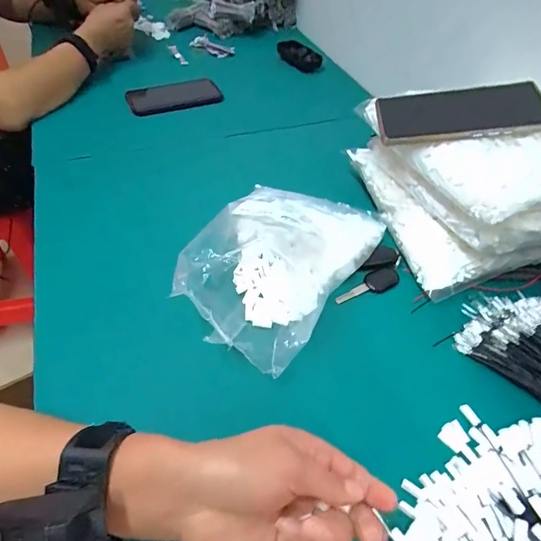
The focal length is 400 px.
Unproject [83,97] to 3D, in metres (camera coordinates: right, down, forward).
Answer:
(-0.339, -0.314, 0.721)

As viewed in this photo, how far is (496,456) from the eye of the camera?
0.328 meters

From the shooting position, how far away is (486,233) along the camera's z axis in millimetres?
393

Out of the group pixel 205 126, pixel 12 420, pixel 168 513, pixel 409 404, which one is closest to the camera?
pixel 168 513

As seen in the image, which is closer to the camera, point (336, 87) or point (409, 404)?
point (409, 404)

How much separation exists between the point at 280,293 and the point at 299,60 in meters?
0.670

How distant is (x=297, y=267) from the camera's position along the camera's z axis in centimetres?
44.8

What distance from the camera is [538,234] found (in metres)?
0.395

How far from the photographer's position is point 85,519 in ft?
0.663

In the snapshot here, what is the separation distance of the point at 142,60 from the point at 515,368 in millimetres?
947

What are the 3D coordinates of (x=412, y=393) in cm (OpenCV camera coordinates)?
(14.9, 12.9, 41.6)

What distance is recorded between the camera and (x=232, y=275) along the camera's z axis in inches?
17.43

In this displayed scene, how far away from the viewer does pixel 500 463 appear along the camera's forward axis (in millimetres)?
322

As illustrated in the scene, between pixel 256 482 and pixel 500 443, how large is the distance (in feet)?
0.751

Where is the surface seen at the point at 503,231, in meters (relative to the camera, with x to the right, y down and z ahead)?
(0.228, -0.038, 0.388)

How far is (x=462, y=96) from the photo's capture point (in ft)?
1.488

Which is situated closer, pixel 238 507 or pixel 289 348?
pixel 238 507

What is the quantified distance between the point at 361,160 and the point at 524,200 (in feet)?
0.770

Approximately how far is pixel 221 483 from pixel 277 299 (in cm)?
22.0

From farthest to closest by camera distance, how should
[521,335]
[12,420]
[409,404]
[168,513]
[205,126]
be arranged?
[205,126] > [409,404] > [521,335] > [12,420] > [168,513]

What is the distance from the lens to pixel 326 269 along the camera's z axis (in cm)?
43.9

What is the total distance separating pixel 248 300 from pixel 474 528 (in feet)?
0.885

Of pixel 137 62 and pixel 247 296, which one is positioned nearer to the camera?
pixel 247 296
